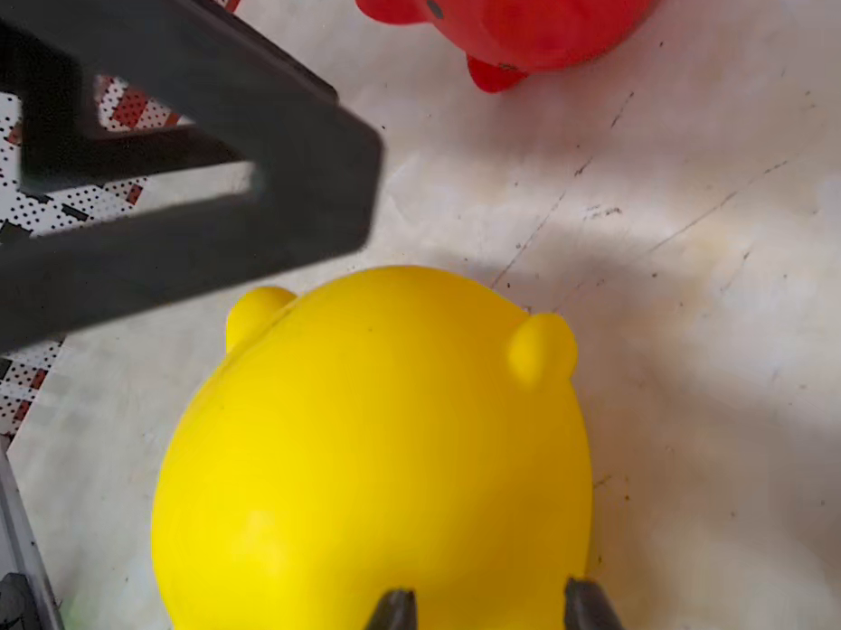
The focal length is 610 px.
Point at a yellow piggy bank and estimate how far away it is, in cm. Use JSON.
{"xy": [378, 456], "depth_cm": 11.6}
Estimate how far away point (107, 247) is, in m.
0.067
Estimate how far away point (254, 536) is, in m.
0.114
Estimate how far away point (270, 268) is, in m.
0.076
